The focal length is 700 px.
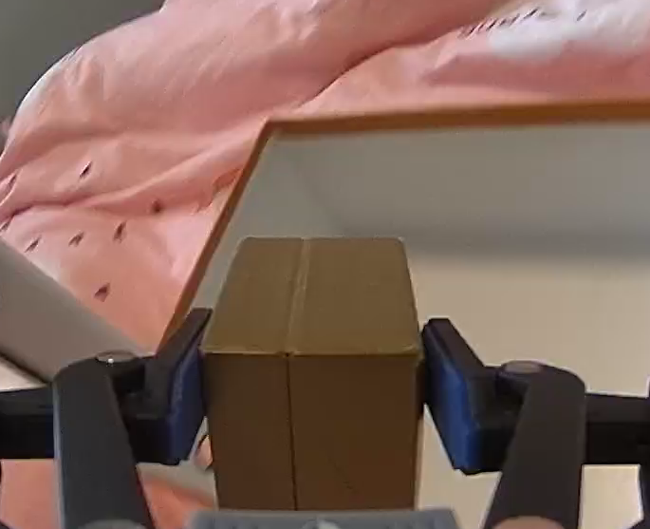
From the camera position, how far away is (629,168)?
13.25 inches

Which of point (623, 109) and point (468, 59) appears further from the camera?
point (468, 59)

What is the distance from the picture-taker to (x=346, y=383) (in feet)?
0.400

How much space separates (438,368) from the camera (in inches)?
4.82

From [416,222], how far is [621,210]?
0.132m

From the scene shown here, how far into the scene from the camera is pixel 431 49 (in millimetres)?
511

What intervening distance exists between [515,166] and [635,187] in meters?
0.066

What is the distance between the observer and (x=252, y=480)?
131 mm

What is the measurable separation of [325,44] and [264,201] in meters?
0.185

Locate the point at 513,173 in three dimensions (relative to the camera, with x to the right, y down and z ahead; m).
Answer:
(0.102, -0.048, 0.372)

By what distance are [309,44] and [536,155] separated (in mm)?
252

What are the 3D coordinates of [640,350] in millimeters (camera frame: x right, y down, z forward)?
(167, 50, 352)

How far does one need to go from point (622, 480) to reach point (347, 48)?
1.240 ft

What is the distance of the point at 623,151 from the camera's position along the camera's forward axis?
12.89 inches

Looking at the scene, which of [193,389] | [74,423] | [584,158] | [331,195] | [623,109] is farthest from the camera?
[331,195]

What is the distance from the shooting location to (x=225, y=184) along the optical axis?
21.66 inches

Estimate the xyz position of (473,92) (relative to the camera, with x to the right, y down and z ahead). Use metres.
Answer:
(0.106, -0.120, 0.486)

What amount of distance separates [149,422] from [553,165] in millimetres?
304

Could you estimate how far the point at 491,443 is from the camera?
0.094m

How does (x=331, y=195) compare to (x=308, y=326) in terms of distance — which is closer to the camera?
(x=308, y=326)

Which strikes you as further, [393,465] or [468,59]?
[468,59]

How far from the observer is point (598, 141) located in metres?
0.327

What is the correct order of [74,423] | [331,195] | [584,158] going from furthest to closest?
[331,195], [584,158], [74,423]
